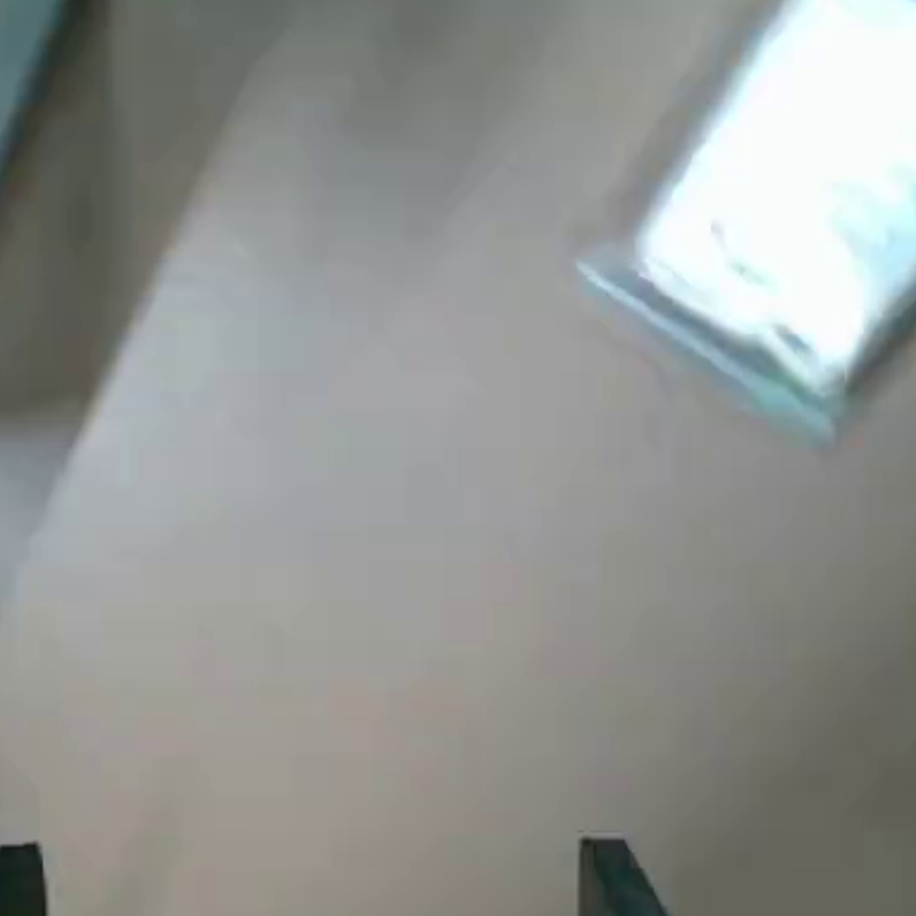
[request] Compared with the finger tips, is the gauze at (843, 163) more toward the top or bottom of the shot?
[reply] The gauze at (843, 163) is closer to the top edge than the finger tips.
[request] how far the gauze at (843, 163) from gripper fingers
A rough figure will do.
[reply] The distance from the fingertips to the gauze at (843, 163) is 24 centimetres.
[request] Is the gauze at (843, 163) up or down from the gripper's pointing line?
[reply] For pointing at the gauze at (843, 163), the required vertical shift in gripper coordinates is up.
